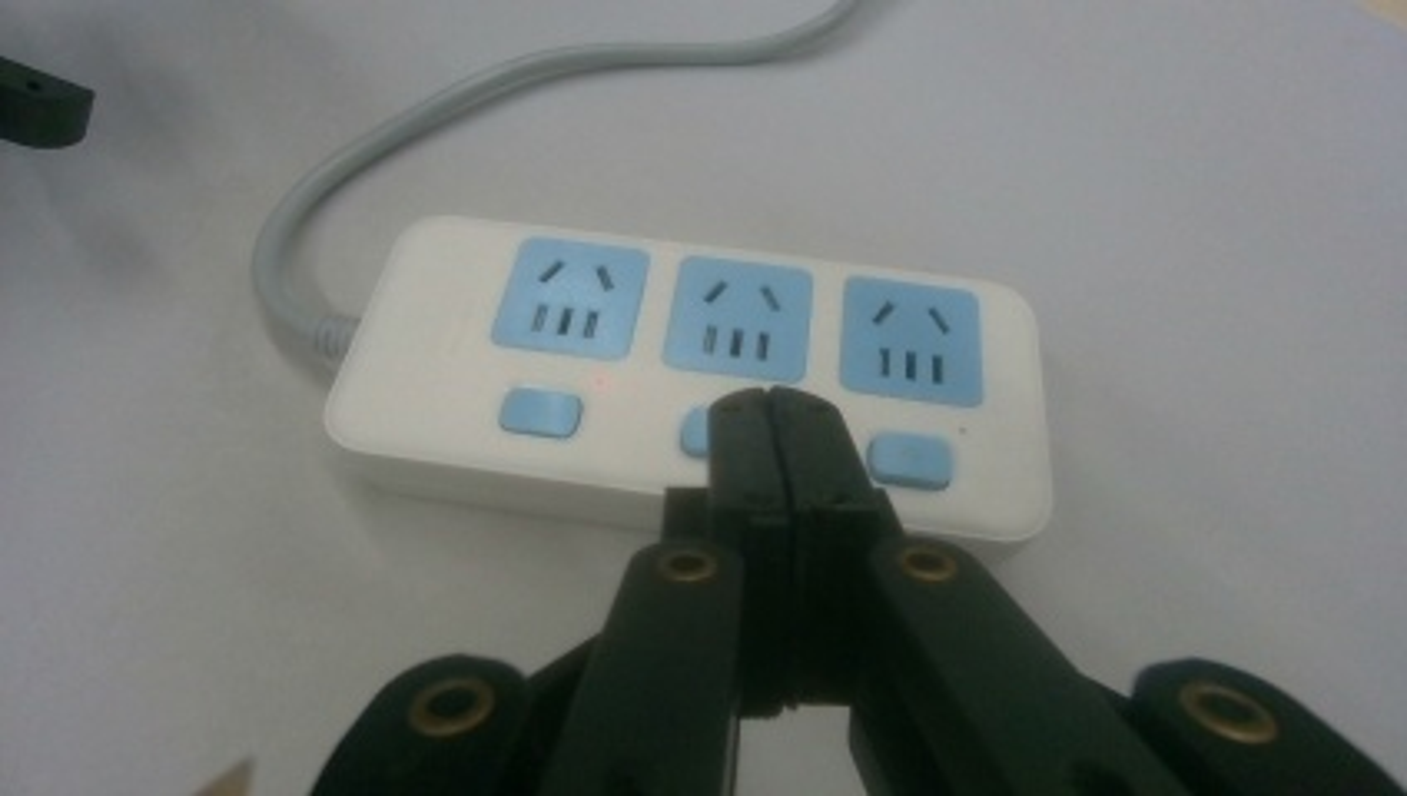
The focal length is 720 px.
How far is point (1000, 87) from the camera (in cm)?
26.3
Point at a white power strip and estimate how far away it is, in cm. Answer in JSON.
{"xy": [555, 339], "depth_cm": 17.2}
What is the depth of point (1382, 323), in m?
0.22
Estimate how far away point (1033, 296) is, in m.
0.22
